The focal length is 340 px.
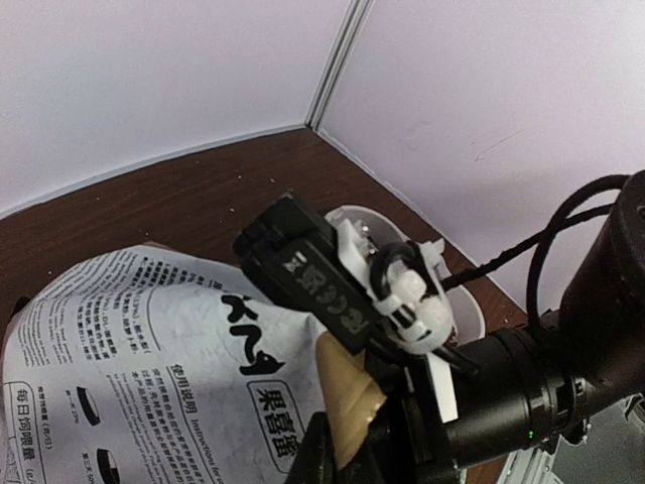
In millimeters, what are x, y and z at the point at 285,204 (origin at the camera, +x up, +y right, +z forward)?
(13, -13, 93)

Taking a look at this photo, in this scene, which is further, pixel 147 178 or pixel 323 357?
pixel 147 178

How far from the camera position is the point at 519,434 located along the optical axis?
106 mm

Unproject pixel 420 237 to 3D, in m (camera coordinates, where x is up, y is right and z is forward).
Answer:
(0.028, 0.168, 0.621)

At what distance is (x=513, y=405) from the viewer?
0.11 m

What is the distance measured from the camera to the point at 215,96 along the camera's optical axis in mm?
545

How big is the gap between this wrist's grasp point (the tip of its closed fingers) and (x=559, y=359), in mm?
93

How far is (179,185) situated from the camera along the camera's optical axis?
49.8cm

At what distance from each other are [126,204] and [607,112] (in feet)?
2.61

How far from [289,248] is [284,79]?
66.6 centimetres

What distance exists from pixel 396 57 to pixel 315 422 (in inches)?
28.39

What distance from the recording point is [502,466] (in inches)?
13.97

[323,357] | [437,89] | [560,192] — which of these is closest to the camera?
[323,357]

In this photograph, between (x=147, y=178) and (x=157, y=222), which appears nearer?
(x=157, y=222)

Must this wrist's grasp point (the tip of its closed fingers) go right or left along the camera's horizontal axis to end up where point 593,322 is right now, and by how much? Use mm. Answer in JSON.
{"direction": "right", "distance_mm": 80}

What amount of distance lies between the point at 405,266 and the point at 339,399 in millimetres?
41

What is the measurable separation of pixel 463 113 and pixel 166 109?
0.54 metres

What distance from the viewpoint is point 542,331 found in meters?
0.12

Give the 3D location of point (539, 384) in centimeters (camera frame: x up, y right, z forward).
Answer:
(-5.1, 8.0, 10.7)

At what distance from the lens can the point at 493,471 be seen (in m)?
0.35

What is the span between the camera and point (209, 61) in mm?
480

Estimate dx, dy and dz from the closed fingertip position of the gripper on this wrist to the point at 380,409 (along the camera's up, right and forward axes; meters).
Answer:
(-0.006, 0.017, 0.023)

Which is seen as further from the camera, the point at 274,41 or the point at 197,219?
the point at 274,41

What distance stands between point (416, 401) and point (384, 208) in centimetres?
55.7

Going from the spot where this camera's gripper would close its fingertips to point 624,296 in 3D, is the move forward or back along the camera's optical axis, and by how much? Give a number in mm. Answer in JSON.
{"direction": "back", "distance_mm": 29}

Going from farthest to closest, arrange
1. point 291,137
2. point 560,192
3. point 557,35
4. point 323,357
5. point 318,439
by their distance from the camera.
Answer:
point 291,137, point 560,192, point 557,35, point 323,357, point 318,439

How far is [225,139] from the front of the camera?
631 mm
